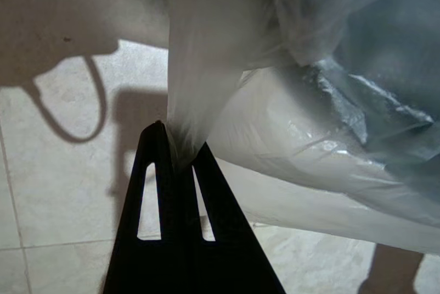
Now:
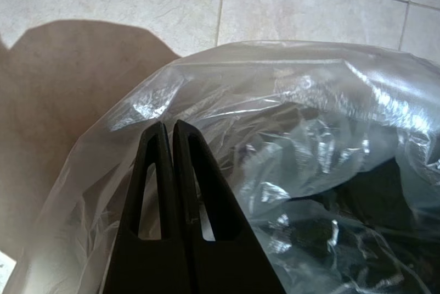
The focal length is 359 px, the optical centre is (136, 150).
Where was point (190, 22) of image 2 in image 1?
out of view
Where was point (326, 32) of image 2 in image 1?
out of view
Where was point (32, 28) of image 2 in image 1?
out of view
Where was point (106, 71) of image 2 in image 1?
out of view
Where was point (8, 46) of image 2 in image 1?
out of view
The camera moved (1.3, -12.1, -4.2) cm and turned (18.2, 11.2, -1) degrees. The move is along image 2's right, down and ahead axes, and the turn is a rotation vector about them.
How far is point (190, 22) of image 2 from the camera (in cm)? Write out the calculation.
Match in image 1: out of view, so can't triangulate
Estimated depth ~ 40.1 cm
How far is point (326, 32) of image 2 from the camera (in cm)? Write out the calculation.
Match in image 1: out of view, so can't triangulate
Estimated depth ~ 46.3 cm
